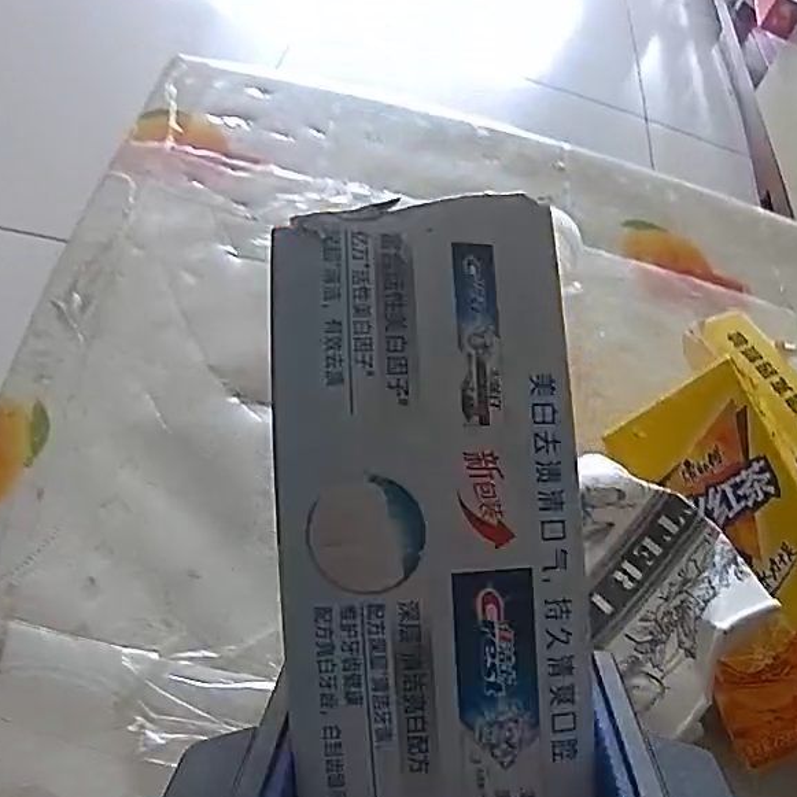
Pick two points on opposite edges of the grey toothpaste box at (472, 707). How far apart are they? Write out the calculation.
True span ≈ 3.7 cm
Endpoints: (277, 711), (595, 706)
Span in pixels = √((595 - 277)² + (711 - 706)²) = 318 px
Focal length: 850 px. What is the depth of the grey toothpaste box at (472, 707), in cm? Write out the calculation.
Distance from the camera = focal length × true span / span in pixels = 850 × 3.7 / 318 = 9.9 cm
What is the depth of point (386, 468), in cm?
9.6
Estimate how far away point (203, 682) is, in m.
0.237
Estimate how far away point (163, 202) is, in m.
0.329
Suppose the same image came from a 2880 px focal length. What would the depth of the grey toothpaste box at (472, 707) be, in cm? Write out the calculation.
Distance from the camera = focal length × true span / span in pixels = 2880 × 3.7 / 318 = 33.5 cm
